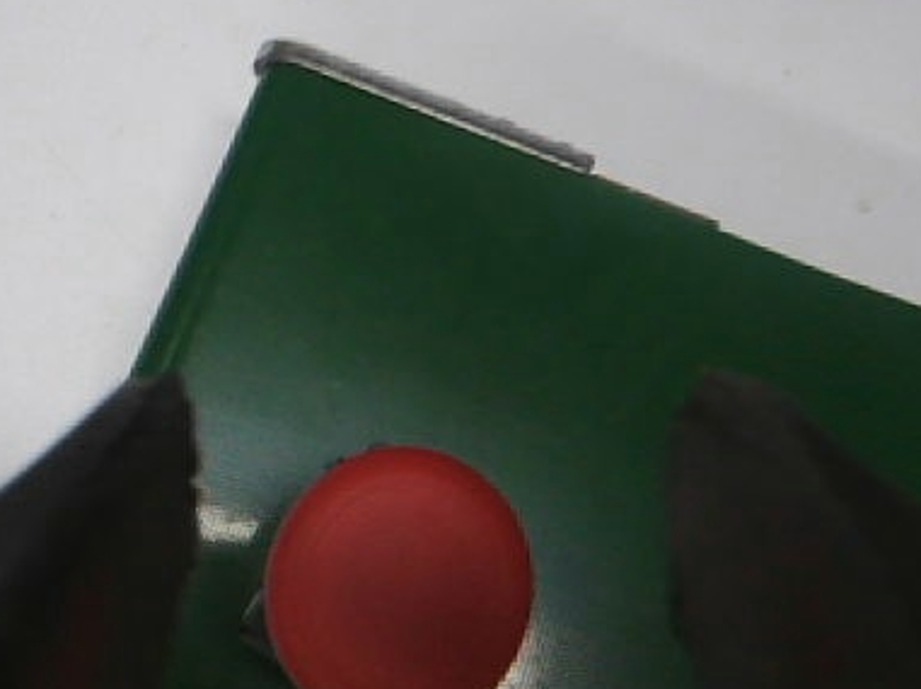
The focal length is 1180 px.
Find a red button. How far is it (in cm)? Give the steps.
Pixel: (397, 569)
Opposite edges: (304, 495), (494, 685)
Size in the image = sqrt((494 - 304)**2 + (685 - 495)**2) = 269 px
Physical size ~ 3.3 cm
Depth = focal length * physical size / size in the image = 1180 * 3.3 / 269 = 14.5 cm
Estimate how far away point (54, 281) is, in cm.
30.8
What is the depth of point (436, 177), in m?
0.26
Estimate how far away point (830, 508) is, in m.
0.09
